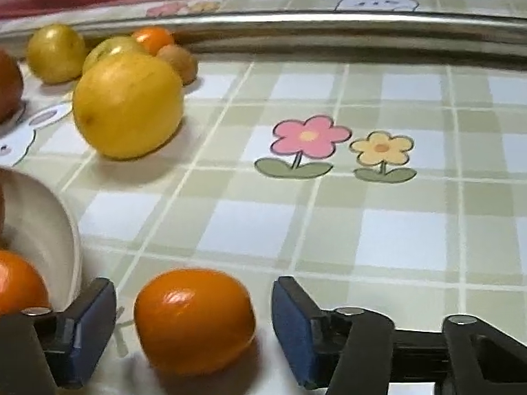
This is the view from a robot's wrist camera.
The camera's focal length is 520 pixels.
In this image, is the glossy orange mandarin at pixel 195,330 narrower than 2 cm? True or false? False.
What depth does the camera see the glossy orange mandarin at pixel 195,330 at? 13.1 cm.
